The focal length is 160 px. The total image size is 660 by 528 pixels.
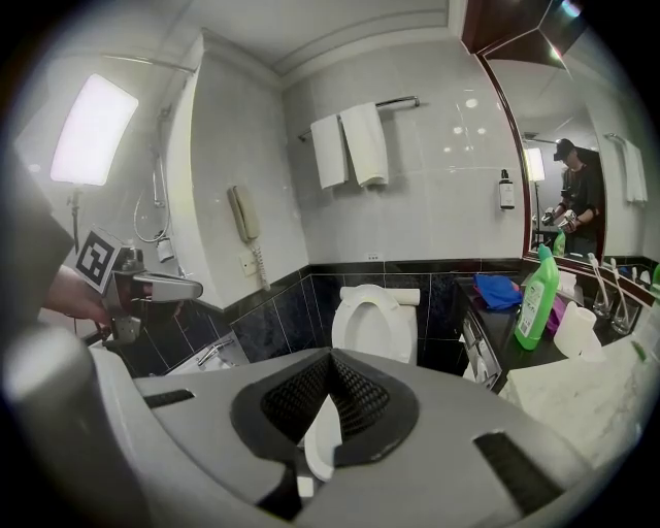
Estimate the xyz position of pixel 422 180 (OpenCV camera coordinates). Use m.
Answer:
(0.399, -0.383, 0.575)

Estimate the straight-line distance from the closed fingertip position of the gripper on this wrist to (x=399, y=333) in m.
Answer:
0.57

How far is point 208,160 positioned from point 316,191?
53.5 cm

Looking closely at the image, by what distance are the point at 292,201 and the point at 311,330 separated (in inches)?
32.12

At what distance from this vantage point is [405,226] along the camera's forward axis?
0.67 meters

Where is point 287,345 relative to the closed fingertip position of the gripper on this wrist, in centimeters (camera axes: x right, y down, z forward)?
(-23.1, 36.8, 66.4)

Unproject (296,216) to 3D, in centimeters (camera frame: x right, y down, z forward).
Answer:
(-20.5, -30.5, 87.7)

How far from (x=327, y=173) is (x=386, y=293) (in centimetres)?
59.2

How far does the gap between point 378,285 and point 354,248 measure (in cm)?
24.0

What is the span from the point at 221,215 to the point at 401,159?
78.4cm

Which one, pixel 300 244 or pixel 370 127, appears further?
pixel 300 244

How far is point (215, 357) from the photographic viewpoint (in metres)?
0.82

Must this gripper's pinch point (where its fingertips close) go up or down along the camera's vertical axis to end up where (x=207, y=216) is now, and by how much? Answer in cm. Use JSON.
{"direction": "up", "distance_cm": 23.3}

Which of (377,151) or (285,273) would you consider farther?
(285,273)

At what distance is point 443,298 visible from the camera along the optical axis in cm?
68.1

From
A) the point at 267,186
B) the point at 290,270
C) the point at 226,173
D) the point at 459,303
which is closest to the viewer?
the point at 226,173

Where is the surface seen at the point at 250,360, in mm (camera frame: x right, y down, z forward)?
(-346, 395, 562)

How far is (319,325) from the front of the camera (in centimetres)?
106.3

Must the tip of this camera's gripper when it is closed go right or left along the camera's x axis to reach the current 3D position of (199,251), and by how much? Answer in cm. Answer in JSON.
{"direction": "left", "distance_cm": 45.5}

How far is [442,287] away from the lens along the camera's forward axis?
26.36 inches

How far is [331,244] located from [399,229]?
0.37m

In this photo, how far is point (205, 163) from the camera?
1.334 feet

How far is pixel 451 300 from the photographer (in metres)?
0.67

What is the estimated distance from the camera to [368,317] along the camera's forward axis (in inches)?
25.96

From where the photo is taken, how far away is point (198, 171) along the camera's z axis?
0.39 metres

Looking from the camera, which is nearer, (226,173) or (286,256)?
(226,173)

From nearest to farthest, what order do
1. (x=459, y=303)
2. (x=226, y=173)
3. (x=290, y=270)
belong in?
(x=226, y=173), (x=459, y=303), (x=290, y=270)
